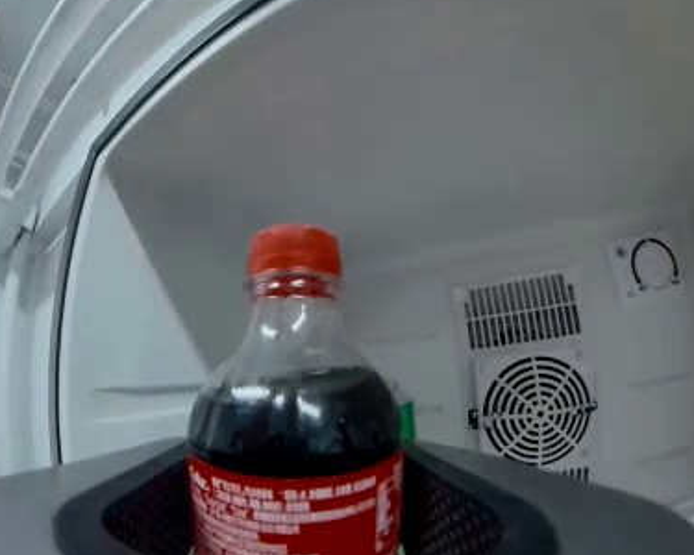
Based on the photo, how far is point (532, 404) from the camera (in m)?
0.175

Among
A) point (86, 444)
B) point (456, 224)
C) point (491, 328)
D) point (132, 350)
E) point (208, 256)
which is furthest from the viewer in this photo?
point (491, 328)

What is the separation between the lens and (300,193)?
0.433 feet

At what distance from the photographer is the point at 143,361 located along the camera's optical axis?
0.324 ft

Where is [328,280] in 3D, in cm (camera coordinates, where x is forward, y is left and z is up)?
(8.1, 0.5, -0.1)

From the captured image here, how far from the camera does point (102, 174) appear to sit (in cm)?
9.7

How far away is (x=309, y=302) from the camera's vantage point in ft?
0.252

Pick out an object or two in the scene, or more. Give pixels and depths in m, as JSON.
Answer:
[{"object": "fridge", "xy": [265, 117], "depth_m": 0.094}, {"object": "round fan grille", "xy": [535, 409], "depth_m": 0.173}, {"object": "dark cola bottle", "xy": [297, 470], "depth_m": 0.051}]

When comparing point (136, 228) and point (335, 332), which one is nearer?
point (335, 332)

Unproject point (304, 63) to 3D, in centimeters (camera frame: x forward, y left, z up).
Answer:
(7.9, 1.1, 6.9)

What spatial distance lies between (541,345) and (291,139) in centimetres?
21.2

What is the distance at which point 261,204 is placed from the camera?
133 mm

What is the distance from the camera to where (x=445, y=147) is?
116mm

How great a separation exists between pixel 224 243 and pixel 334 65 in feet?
0.330

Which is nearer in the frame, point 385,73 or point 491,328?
point 385,73

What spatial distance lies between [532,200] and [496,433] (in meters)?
0.160

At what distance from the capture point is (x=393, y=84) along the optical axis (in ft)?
0.289

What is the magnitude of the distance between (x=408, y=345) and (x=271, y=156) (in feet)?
0.584
